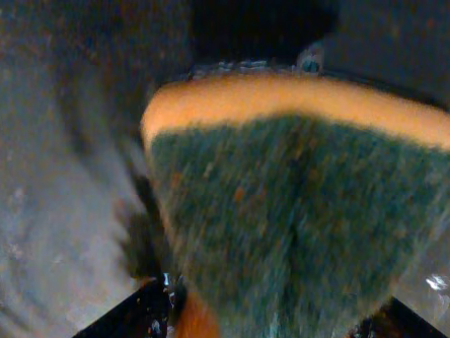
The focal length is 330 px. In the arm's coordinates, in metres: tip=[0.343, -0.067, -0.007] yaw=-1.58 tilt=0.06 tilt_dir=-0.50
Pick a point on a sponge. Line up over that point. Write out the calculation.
Sponge: pixel (307, 166)
Going straight down, the gripper lands at: (258, 300)
Offset right in the image ~ 0.007 m
Offset up in the image ~ 0.051 m
Image right, in the arm's axes = (cos(yaw), sin(yaw)) = (cos(-1.58), sin(-1.58)) = (-0.009, -1.000)
Image up, in the arm's axes = (-sin(yaw), cos(yaw)) = (1.000, -0.009)
Move = offset right * image right + offset up * image up = 0.007 * (-0.009, -1.000) + 0.051 * (1.000, -0.009) = (0.051, -0.007) m
Goal = tip + move = (0.343, -0.067) + (0.051, -0.007) = (0.394, -0.074) m
Distance to move = sqrt(0.051**2 + (-0.007)**2) = 0.051 m
Lined up before moving (within 0.02 m)? 0.051 >= 0.02, so no
